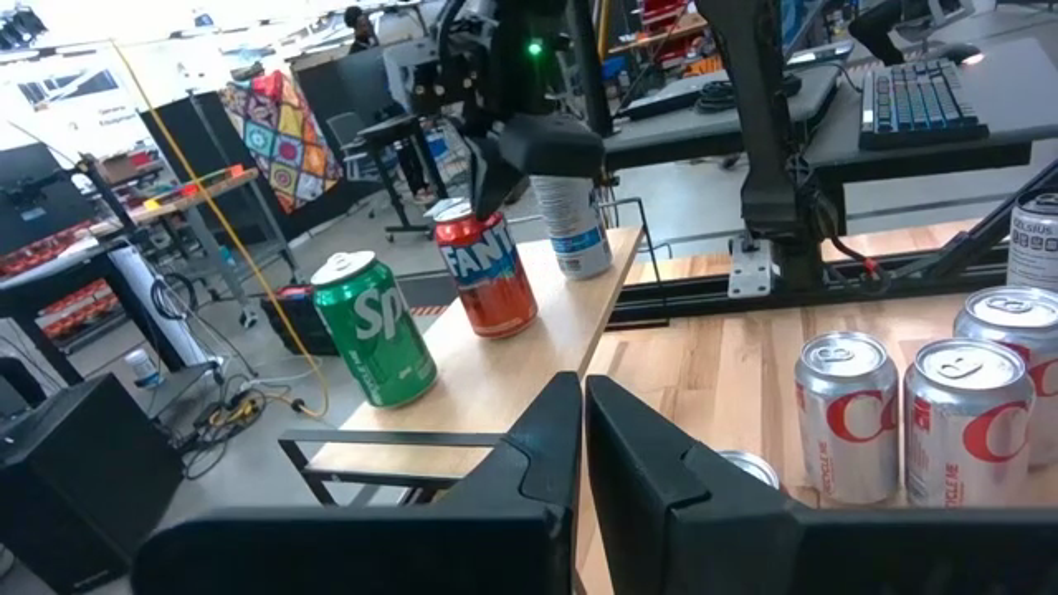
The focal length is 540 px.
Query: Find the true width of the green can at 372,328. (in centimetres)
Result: It's about 6.2 centimetres across.
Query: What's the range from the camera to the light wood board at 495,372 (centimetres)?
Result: About 45.2 centimetres.
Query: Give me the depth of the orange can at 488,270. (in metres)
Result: Approximately 0.476 metres.
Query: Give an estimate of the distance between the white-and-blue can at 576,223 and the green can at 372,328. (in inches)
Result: They're about 8.9 inches apart.
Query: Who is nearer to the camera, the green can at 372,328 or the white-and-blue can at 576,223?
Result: That's the green can.
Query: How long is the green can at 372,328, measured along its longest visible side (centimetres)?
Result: It's about 13.5 centimetres long.
